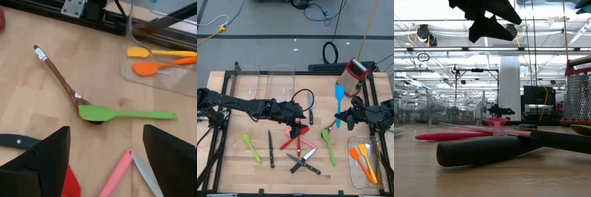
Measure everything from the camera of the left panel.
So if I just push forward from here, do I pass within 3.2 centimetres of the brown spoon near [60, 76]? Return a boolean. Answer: False
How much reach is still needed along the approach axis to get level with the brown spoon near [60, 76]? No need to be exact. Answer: 25 centimetres.
